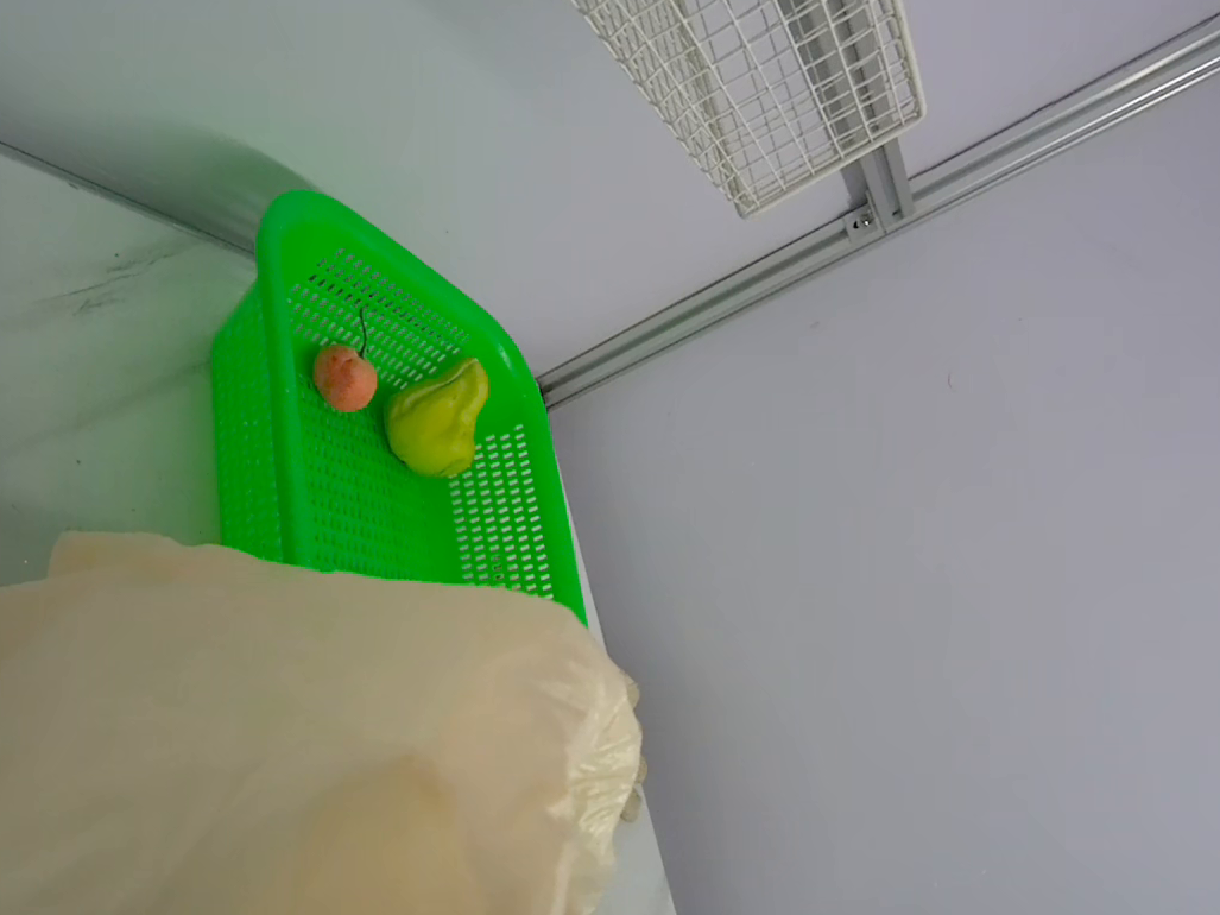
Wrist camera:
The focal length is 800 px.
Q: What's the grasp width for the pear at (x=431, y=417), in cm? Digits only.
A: 7.2
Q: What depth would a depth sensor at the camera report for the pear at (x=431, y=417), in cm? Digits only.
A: 57.9
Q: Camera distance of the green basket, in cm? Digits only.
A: 50.5
